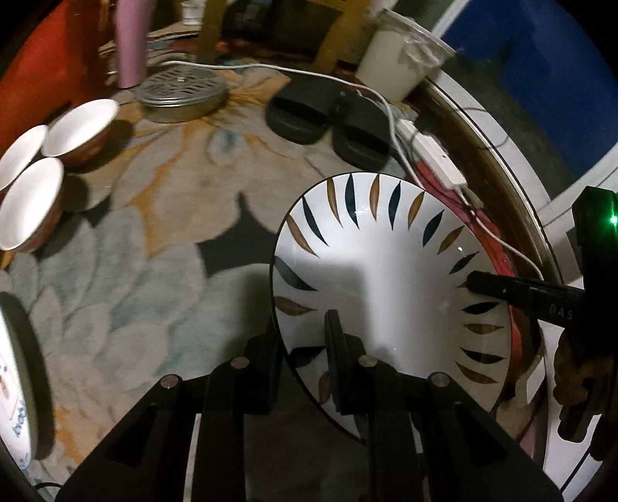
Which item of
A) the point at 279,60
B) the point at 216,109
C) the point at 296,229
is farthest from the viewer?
the point at 279,60

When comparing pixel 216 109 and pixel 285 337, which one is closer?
pixel 285 337

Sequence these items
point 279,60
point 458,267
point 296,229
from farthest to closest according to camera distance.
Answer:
1. point 279,60
2. point 458,267
3. point 296,229

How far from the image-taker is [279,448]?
0.481 ft

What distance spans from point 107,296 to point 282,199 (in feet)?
0.67

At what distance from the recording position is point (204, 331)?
6.72 inches

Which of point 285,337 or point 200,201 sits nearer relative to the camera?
point 285,337

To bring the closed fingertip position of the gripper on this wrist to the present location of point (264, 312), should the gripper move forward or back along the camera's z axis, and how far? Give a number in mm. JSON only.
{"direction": "forward", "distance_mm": 65}

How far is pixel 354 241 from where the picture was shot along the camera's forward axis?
158 mm

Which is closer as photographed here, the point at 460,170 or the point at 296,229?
the point at 296,229

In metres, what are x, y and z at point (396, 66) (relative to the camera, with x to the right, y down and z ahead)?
(0.230, -0.496, 0.438)

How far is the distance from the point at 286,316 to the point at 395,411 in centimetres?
6.5

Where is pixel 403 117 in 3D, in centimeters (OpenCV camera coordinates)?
(24.7, -36.1, 50.1)

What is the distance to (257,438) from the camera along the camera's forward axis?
14.6cm

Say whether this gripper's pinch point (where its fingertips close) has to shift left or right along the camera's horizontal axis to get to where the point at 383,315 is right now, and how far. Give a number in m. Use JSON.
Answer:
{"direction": "right", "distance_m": 0.051}

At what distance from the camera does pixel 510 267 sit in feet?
1.34

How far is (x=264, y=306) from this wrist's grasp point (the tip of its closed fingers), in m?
0.08

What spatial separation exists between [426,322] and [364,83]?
0.66 m

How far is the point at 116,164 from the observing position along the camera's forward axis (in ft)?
0.64

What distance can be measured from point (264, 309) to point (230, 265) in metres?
0.05

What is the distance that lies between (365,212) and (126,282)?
206 millimetres

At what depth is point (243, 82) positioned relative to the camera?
0.34 m

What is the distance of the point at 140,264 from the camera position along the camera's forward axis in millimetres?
171

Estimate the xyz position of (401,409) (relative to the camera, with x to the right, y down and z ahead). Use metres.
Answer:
(0.026, 0.043, 0.053)

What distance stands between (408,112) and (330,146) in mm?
408

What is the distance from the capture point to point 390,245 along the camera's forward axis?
17.2 centimetres

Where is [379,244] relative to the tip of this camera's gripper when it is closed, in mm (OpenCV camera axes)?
(52, -44, 38)
